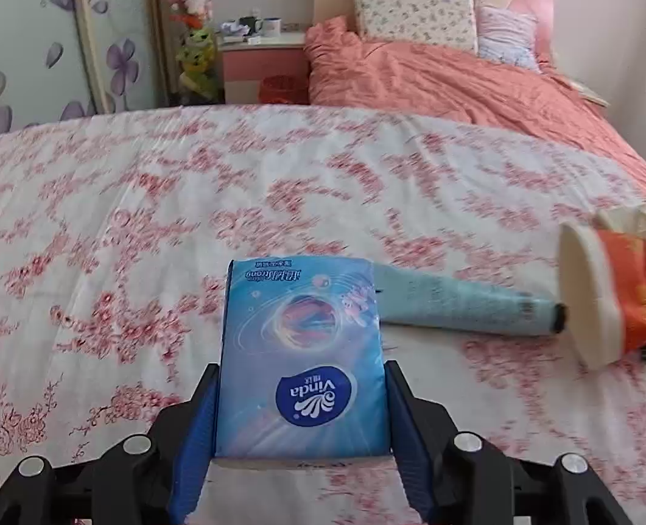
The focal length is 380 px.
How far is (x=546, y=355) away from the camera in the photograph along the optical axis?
0.165 m

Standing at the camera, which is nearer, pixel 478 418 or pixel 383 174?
pixel 478 418

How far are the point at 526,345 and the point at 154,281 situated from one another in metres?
0.194

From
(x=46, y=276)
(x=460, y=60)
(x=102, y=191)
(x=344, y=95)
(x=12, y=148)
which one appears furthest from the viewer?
(x=460, y=60)

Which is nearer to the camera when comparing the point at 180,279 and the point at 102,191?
the point at 180,279

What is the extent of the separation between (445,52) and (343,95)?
0.767m

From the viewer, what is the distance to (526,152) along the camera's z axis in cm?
32.0

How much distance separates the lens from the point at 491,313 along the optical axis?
0.166m

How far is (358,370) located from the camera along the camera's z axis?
10.5 centimetres

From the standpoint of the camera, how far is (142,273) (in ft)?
0.604

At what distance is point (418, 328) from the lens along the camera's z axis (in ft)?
0.568

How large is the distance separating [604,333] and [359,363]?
130mm

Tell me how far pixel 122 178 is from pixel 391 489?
0.260 metres

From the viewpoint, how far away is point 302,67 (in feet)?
4.652

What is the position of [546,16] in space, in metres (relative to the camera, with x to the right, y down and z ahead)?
(1.190, -1.308, 1.403)

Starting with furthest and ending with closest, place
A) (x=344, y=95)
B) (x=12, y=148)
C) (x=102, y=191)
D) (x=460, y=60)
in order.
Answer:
(x=460, y=60) → (x=344, y=95) → (x=12, y=148) → (x=102, y=191)

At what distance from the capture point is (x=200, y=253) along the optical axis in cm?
19.6

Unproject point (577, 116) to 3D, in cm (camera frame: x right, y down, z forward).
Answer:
(98.9, -57.4, 113.4)

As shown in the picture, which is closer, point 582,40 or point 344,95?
point 344,95

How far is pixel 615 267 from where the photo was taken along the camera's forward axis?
0.153 metres

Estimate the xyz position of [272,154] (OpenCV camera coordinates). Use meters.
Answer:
(-0.037, -0.081, 0.272)

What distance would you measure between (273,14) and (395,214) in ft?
5.683

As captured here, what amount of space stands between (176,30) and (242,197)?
5.590ft
